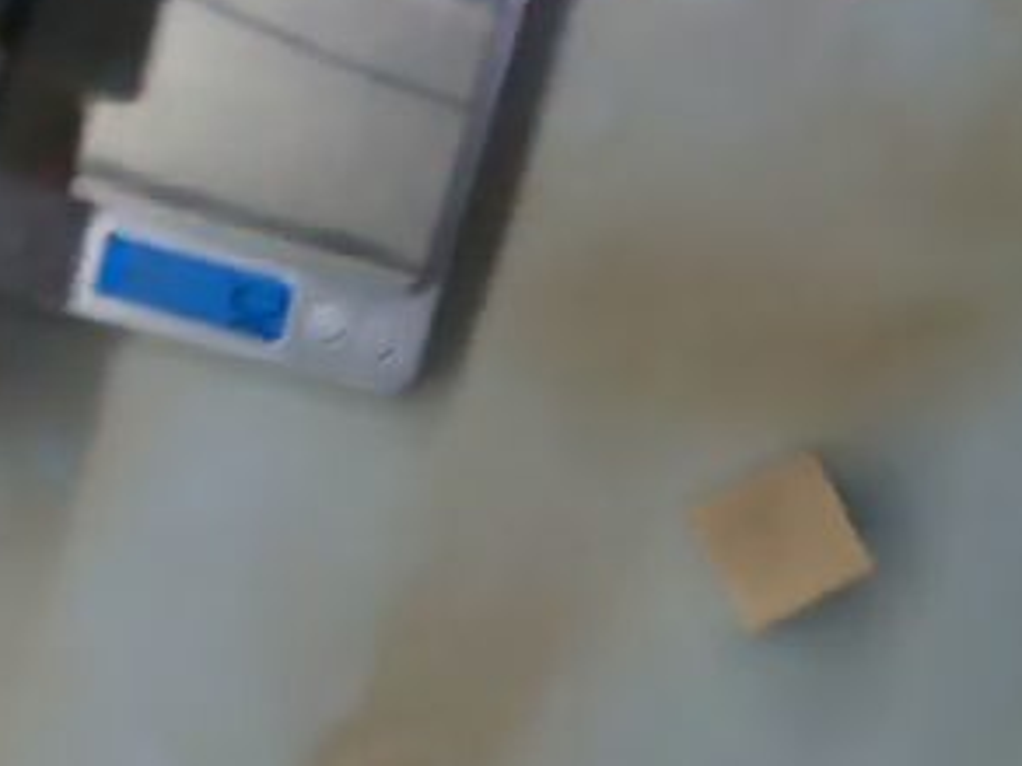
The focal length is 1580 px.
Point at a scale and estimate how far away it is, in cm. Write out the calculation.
Pixel: (274, 176)
Endpoints: (147, 56), (480, 151)
Apparent size = sqrt((480 - 147)^2 + (151 - 56)^2) = 346 px
Real size ≈ 7.6 cm
Distance = focal length * real size / apparent size = 1580 * 7.6 / 346 = 34.7 cm
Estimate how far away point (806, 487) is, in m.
0.348
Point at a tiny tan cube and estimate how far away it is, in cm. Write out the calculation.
Pixel: (778, 536)
Endpoints: (749, 478), (814, 601)
Apparent size = sqrt((814 - 749)^2 + (601 - 478)^2) = 139 px
Real size ≈ 3.1 cm
Distance = focal length * real size / apparent size = 1580 * 3.1 / 139 = 35.2 cm
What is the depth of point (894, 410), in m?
0.363
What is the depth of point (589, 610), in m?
0.364
